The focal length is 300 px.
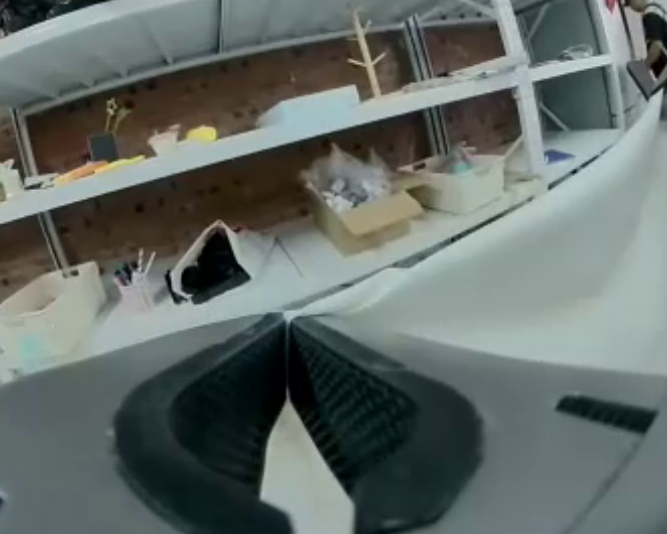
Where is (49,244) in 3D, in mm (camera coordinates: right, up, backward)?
(-1201, 7, -994)

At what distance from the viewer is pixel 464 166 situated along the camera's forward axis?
1.097 metres

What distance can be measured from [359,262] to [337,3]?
34.69 inches

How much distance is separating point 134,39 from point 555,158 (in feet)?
5.746

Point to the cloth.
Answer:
(315,510)

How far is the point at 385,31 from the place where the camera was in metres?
1.258

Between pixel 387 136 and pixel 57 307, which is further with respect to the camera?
pixel 387 136

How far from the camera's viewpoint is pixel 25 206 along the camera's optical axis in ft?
1.667

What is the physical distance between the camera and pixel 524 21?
1.438m

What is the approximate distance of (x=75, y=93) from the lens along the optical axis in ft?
2.712

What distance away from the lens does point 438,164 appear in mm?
1212

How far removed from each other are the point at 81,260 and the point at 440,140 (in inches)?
74.45

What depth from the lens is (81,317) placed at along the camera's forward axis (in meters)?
0.714

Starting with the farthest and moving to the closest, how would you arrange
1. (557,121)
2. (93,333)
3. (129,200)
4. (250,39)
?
(557,121) → (129,200) → (250,39) → (93,333)

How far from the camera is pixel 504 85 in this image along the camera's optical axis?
34.66 inches

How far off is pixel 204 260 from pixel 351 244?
44.1 centimetres

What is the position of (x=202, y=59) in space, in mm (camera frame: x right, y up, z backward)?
(-535, 837, -972)

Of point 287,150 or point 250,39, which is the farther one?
point 287,150
